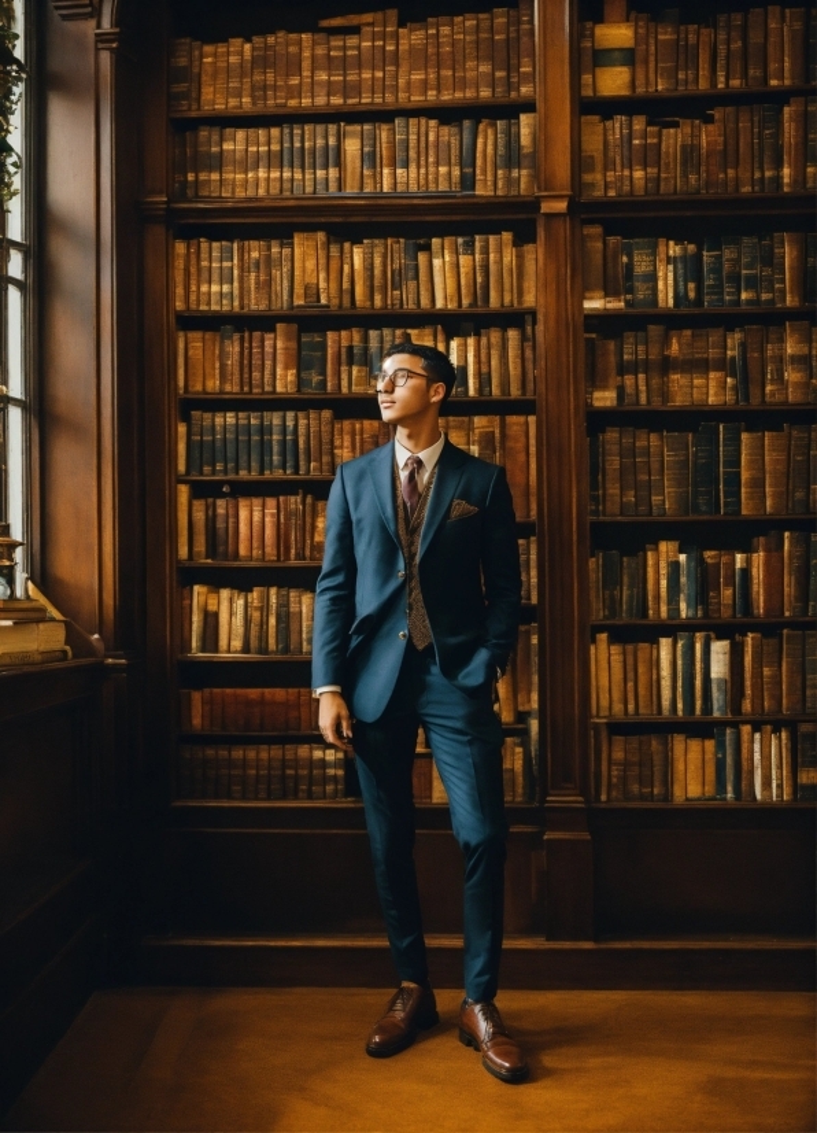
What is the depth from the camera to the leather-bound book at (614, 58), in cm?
311.7
